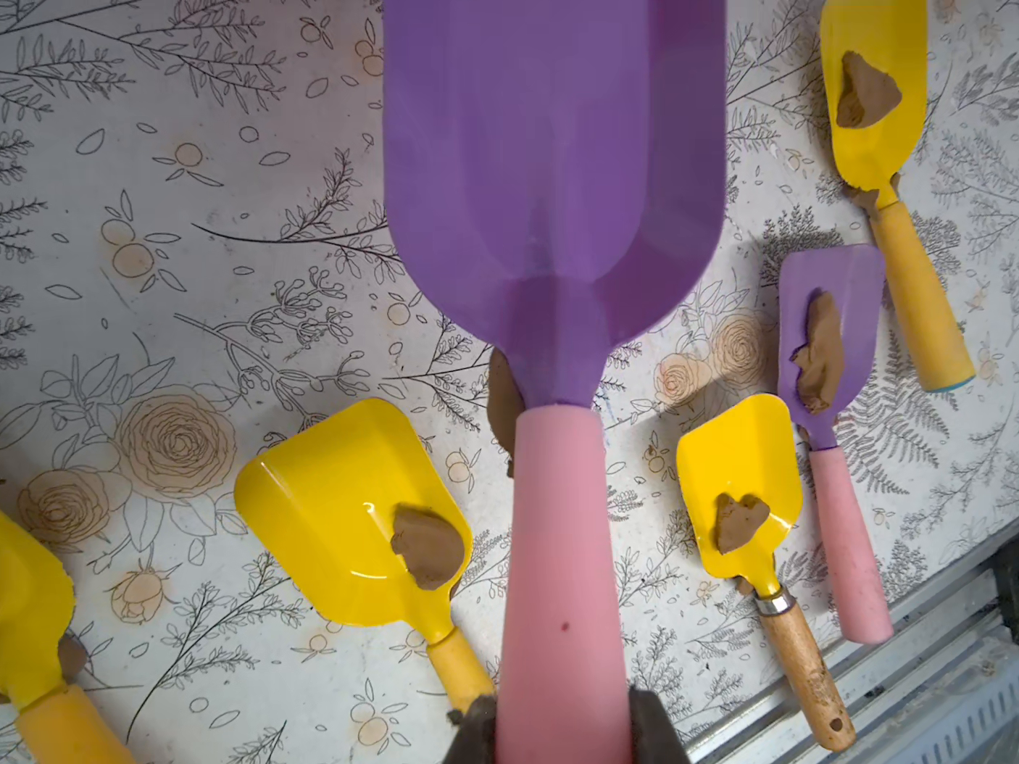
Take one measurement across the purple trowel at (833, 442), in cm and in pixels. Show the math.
Actual span ≈ 18.8 cm
Edges: (829, 248), (837, 614)
Span in pixels = √((837 − 829)² + (614 − 248)²) = 366 px
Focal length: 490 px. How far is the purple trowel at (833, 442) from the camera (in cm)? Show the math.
Depth = focal length × actual span ÷ span in pixels = 490 × 18.8 ÷ 366 = 25.2 cm
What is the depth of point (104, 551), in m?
0.185
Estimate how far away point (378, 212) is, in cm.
20.6
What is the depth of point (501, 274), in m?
0.102
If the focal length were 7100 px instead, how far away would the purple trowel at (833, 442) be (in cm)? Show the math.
Depth = focal length × actual span ÷ span in pixels = 7100 × 18.8 ÷ 366 = 364.7 cm
